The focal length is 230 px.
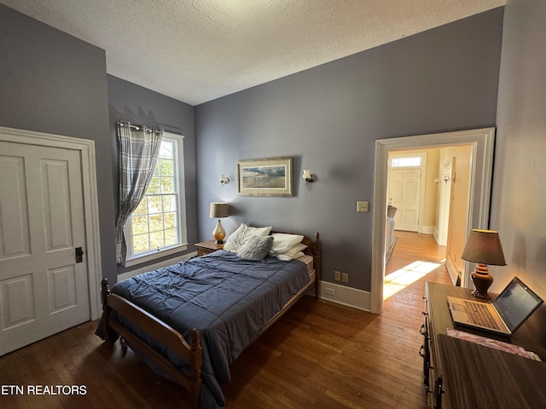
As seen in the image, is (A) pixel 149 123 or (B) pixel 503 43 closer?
(B) pixel 503 43

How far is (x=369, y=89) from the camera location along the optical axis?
8.63 ft

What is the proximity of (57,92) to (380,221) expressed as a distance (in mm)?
3675

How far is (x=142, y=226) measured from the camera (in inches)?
143

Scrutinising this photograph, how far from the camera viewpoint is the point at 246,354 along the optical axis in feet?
6.95

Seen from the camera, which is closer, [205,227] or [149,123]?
[149,123]

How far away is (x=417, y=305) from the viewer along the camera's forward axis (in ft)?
9.46

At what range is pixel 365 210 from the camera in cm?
273

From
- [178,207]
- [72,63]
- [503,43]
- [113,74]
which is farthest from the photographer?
[178,207]

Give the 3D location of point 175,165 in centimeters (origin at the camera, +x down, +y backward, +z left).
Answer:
(-69, -407, 174)

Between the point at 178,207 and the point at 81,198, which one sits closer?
the point at 81,198

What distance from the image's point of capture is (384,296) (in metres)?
3.17

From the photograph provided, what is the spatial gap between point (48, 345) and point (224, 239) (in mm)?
2358

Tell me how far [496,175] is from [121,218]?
4318 mm

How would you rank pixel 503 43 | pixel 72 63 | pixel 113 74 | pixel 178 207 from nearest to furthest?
pixel 503 43
pixel 72 63
pixel 113 74
pixel 178 207

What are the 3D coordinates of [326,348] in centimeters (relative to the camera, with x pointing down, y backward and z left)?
(136, -216, -50)

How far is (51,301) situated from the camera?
2.35m

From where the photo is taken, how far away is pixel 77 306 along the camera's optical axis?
2531mm

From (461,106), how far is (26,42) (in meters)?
4.12

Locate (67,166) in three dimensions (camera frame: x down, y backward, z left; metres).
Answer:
(-0.40, -2.41, 2.16)

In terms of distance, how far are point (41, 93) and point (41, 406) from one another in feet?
8.65

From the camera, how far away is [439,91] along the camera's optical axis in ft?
7.47

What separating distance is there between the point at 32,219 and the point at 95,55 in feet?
6.12
